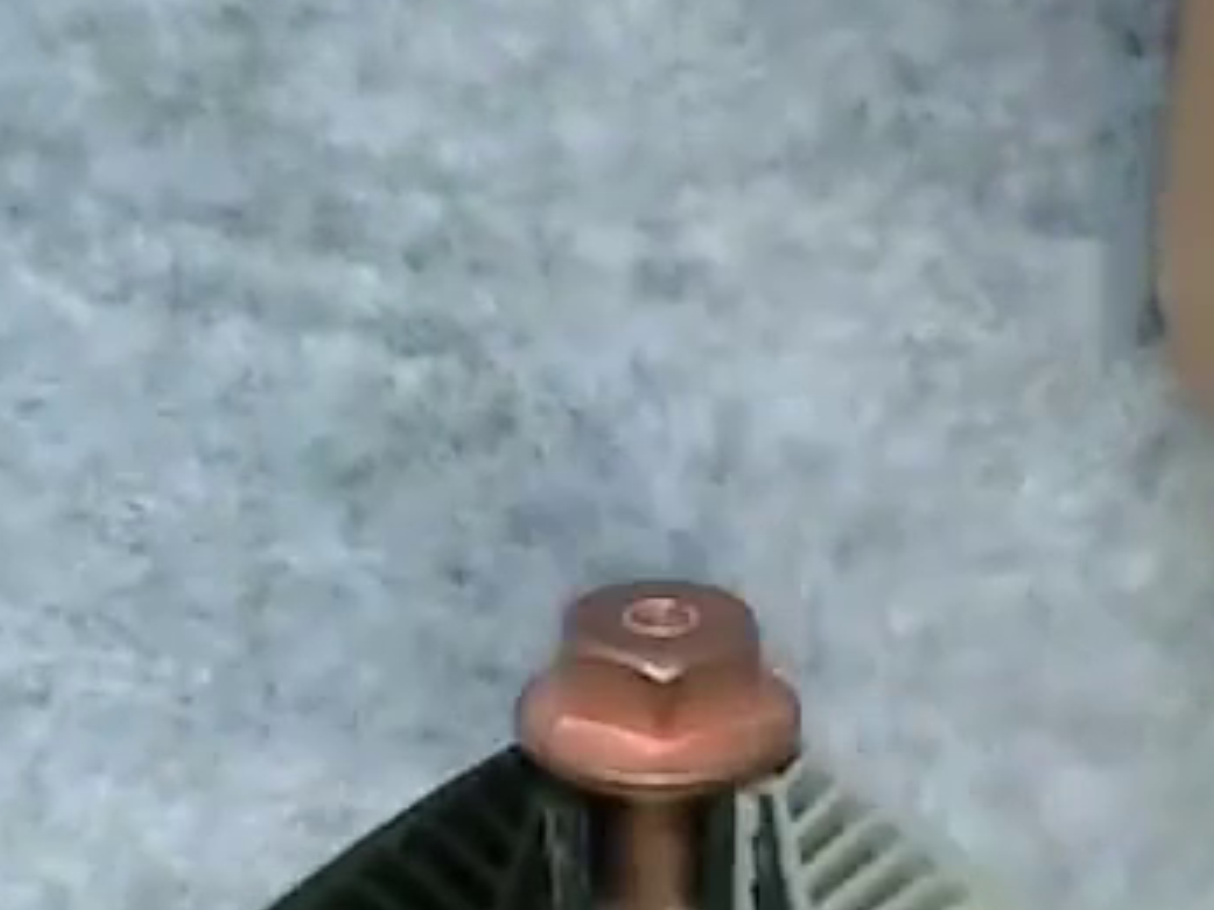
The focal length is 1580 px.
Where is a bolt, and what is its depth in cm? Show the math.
Position in the image: (652, 708)
Edge pixels: (659, 582), (659, 796)
Size in the image = 796 − 582 = 214 px
Physical size ≈ 1.6 cm
Depth = focal length × physical size ÷ size in the image = 1580 × 1.6 ÷ 214 = 11.8 cm
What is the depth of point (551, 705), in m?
0.113
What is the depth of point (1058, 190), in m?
0.113
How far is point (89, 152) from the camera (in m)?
0.113
